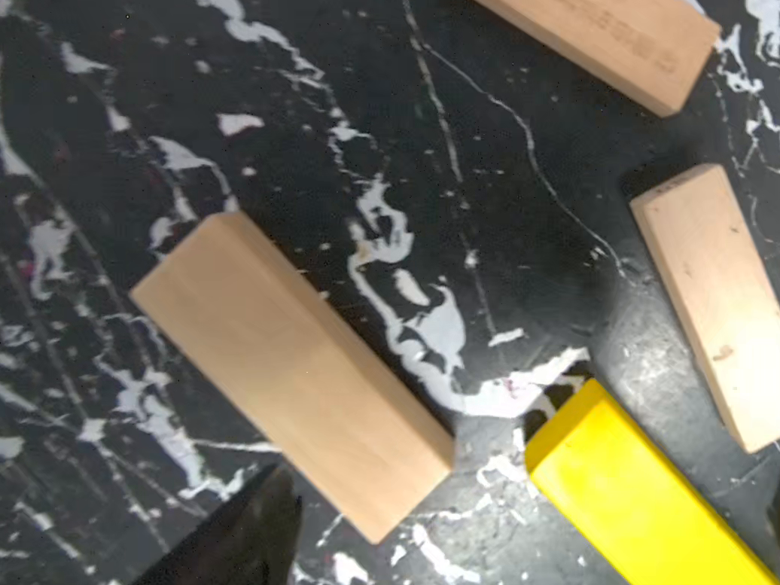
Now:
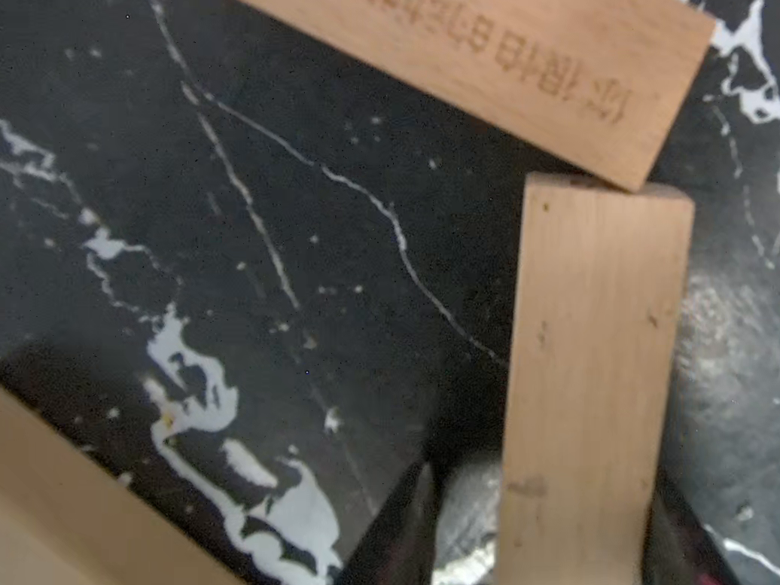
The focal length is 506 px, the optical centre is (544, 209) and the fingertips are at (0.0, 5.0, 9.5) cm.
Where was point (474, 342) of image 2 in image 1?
[568, 211]
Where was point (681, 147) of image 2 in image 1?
[696, 101]
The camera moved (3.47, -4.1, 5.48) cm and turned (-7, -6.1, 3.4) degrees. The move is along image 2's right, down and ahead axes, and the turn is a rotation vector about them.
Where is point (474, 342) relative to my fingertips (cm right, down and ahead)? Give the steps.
In image 1: (568, 211)
Lens distortion: small
Without the rotation = (568, 211) rotated by (7, 6.1, -3.4) degrees = (621, 145)
Disparity in y = 145 - 342 = -197 px
Pixels from centre = 145 - 209 = -64 px
Depth = (focal length * move down - pixels from centre * move ahead) / disparity = (506 * (-4.1) - (-64) * 5.48) / (-197) = (-2074.6 - (-350.72)) / (-197) = -1723.88 / (-197) = 8.8 cm
Right of the camera ≈ -1.2 cm
Down from the camera ≈ 2.1 cm
From the fingertips = (right, down, depth) - fingertips = (-1.2, 2.1, 8.8) - (0.0, 5.0, 9.5) = (-1.2, -2.9, -0.7) cm
Between the fingers? no
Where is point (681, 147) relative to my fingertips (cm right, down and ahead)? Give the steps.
In image 1: (696, 101)
Lens distortion: small
Without the rotation = (696, 101) rotated by (7, 6.1, -3.4) degrees = (755, 17)
Disparity in y = 17 - 147 = -130 px
Pixels from centre = 17 - 209 = -192 px
Depth = (focal length * move down - pixels from centre * move ahead) / disparity = (506 * (-4.1) - (-192) * 5.48) / (-130) = (-2074.6 - (-1052.16)) / (-130) = -1022.44 / (-130) = 7.9 cm
Right of the camera = (x - centre x) * depth / focal length = (681 - 544) * 7.9 / 506 = 2.1 cm
Down from the camera = (y - centre y) * depth / focal length = (147 - 209) * 7.9 / 506 = -1.0 cm
From the fingertips = (right, down, depth) - fingertips = (2.1, -1.0, 7.9) - (0.0, 5.0, 9.5) = (2.1, -6.0, -1.6) cm
Between the fingers? no
